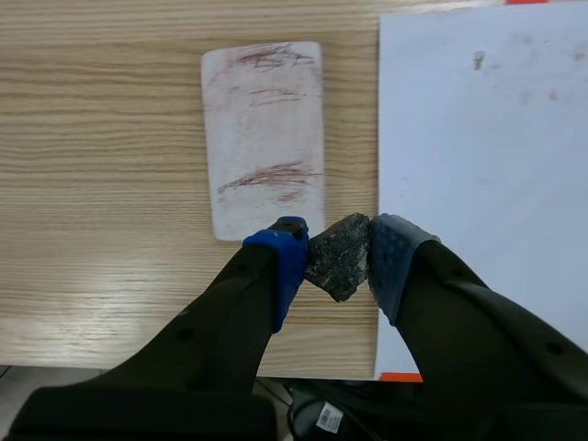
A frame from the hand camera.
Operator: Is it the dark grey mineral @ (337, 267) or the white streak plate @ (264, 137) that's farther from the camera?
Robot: The white streak plate
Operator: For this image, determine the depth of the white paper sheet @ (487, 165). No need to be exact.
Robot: About 19 centimetres
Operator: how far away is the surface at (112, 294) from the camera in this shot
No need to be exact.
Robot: About 22 centimetres
